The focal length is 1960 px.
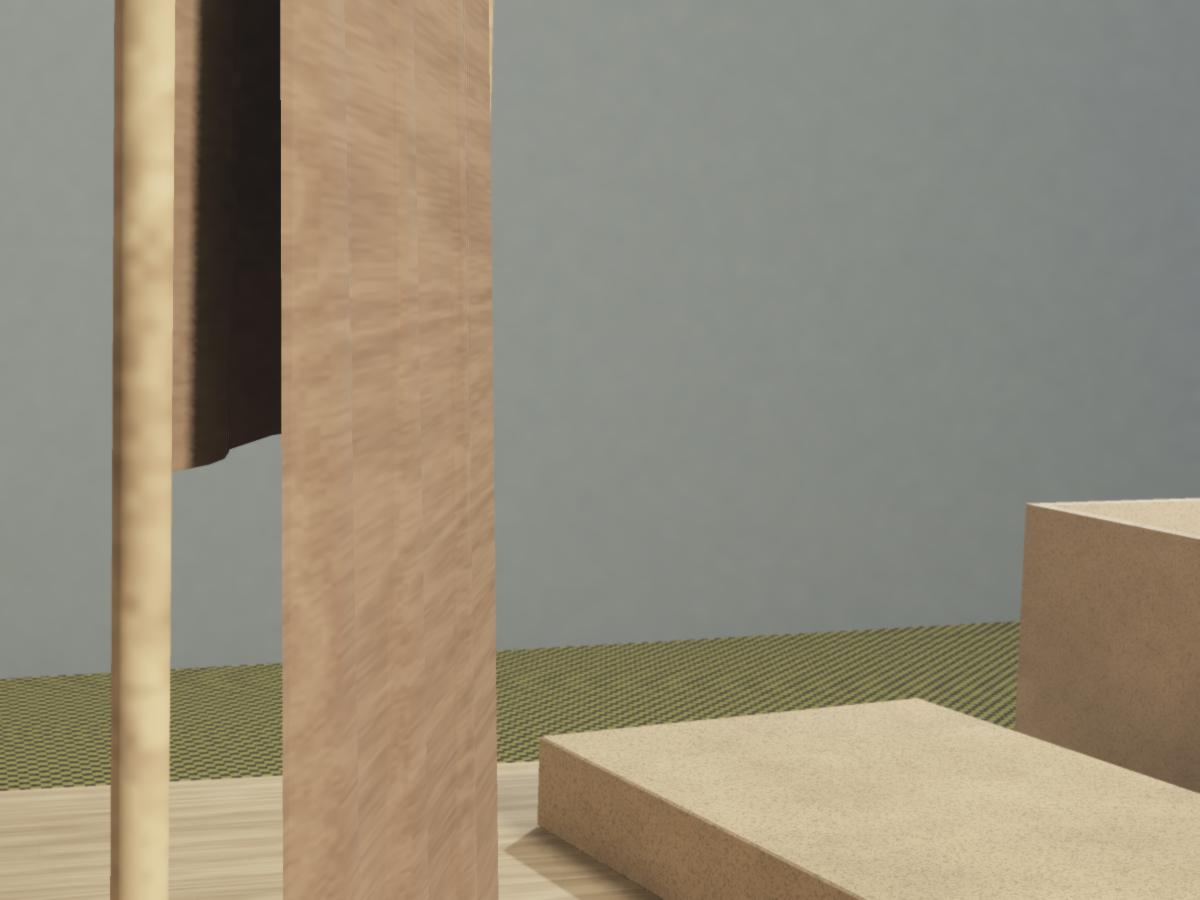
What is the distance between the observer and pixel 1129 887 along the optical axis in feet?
1.954

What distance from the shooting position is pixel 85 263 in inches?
147.66

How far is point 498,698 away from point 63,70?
1444 mm

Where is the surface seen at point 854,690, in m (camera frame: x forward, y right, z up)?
(3.881, 0.504, -0.477)

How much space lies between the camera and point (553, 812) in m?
0.753

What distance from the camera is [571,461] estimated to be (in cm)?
419.6

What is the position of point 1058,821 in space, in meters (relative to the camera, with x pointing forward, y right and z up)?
(0.665, 0.156, -0.126)

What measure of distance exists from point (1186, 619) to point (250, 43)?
0.582 m

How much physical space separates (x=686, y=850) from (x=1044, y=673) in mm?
250

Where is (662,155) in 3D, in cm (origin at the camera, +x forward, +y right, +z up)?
(420.9, 13.4, 63.3)

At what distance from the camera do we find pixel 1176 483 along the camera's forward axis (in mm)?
4853

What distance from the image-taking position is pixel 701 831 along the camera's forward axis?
657 millimetres

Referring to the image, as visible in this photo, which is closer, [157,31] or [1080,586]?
[157,31]

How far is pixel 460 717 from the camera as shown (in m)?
0.363

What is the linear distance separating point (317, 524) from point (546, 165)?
12.809 feet

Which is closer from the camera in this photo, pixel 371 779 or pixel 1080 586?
pixel 371 779

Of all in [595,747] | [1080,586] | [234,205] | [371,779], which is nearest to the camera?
[234,205]

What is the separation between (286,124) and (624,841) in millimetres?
503

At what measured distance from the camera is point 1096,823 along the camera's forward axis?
66.4cm

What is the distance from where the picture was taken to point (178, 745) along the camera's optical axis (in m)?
3.300

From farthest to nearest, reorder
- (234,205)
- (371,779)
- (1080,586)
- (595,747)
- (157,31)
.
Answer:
(1080,586) → (595,747) → (371,779) → (234,205) → (157,31)

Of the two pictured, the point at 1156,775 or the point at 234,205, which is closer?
the point at 234,205

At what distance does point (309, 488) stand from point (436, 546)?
9.4 cm
